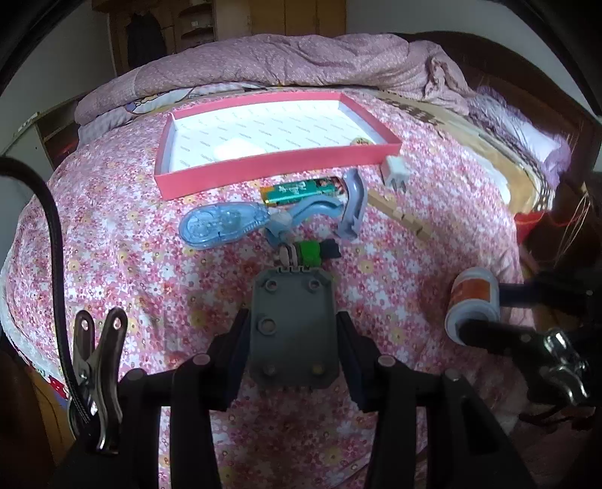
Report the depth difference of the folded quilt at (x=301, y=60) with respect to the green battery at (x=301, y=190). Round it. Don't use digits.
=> thirty-nine centimetres
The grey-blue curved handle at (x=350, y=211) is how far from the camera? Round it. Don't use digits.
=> twenty centimetres
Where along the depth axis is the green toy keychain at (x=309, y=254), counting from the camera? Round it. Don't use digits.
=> sixteen centimetres
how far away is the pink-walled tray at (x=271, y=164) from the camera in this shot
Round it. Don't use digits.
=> twenty-one centimetres
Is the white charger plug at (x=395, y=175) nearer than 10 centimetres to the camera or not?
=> no
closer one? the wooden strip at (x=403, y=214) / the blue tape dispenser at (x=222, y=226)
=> the blue tape dispenser
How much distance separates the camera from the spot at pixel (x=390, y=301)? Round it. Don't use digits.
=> seventeen centimetres
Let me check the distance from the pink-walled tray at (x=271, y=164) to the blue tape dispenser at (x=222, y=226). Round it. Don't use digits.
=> eight centimetres
